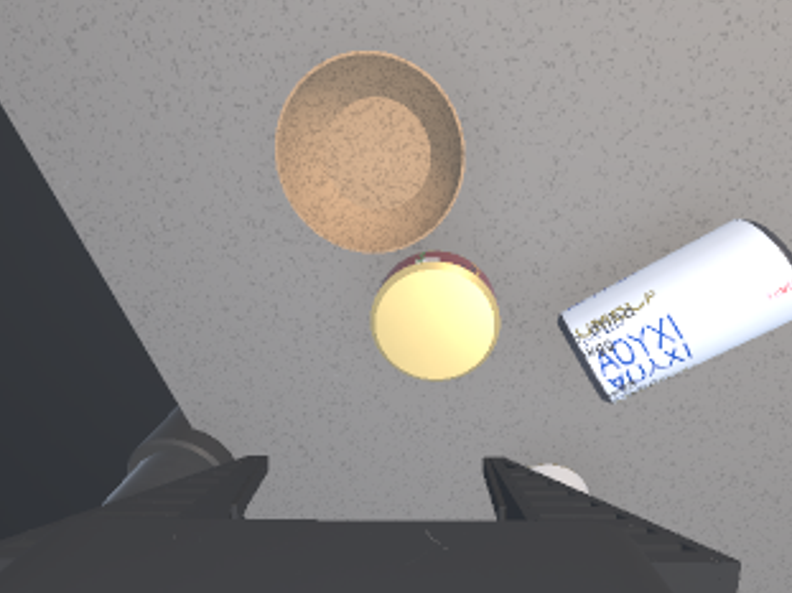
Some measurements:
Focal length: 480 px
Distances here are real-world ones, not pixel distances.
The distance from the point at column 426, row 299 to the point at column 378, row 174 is 0.085 m.
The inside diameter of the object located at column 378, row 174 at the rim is 0.106 m.
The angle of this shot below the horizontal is 69 degrees.
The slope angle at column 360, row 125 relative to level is 0 degrees.
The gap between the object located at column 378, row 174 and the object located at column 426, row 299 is 0.014 m.
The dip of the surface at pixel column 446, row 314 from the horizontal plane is 0 degrees.
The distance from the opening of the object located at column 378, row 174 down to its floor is 0.031 m.
